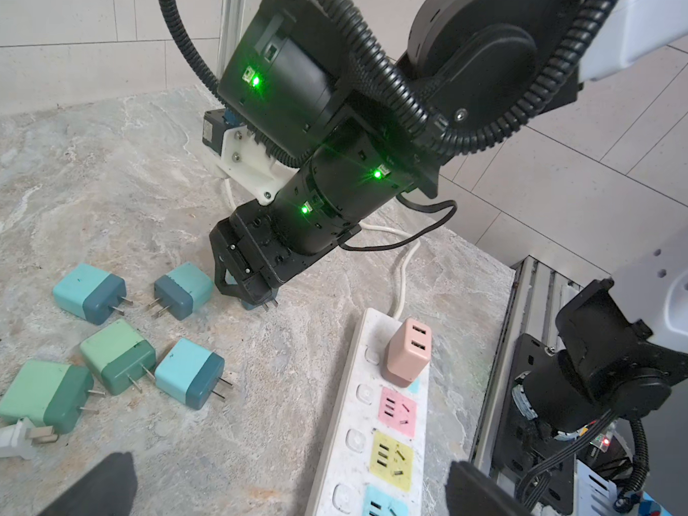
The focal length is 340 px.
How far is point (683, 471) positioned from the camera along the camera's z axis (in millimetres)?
422

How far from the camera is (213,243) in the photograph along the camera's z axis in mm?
271

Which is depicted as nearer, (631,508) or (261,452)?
(261,452)

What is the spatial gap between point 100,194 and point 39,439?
0.290 meters

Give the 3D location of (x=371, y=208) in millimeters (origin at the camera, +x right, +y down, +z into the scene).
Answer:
(15, -30, 232)

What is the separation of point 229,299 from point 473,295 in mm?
355

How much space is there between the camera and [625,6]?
15.9cm

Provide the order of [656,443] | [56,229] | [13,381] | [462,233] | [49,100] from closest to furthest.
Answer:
[13,381], [56,229], [656,443], [49,100], [462,233]

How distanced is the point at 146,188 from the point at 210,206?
8.9 cm

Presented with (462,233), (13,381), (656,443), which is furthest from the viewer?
(462,233)

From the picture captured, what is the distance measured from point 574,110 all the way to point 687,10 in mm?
456

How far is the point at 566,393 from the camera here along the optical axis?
0.361 meters

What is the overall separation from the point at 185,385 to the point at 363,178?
0.202m

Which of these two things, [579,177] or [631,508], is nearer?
[631,508]

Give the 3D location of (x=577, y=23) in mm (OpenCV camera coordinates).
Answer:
(88, -84, 152)

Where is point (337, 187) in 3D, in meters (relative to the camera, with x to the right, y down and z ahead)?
(-0.006, -0.041, 0.221)

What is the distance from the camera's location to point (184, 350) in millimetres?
273

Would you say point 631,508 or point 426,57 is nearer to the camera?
point 426,57

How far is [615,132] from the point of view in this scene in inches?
21.83

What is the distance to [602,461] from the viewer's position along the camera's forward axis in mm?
398

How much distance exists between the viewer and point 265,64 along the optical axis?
0.173 m

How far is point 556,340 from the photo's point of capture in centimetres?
51.6

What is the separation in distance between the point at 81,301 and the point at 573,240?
70.8 centimetres
